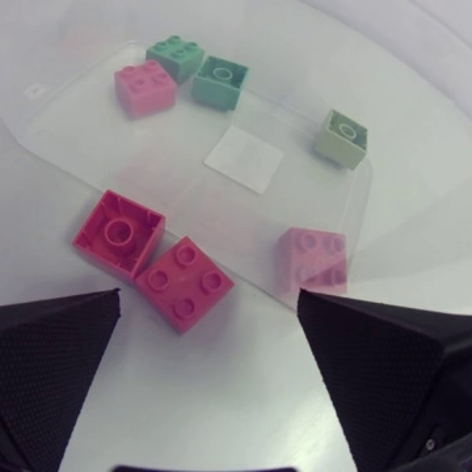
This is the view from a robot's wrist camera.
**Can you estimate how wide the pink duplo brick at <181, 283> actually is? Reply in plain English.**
The width of the pink duplo brick at <181, 283> is 31 mm.

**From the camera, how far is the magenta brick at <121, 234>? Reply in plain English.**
Relative to the camera, the magenta brick at <121, 234> sits at a depth of 138 mm.

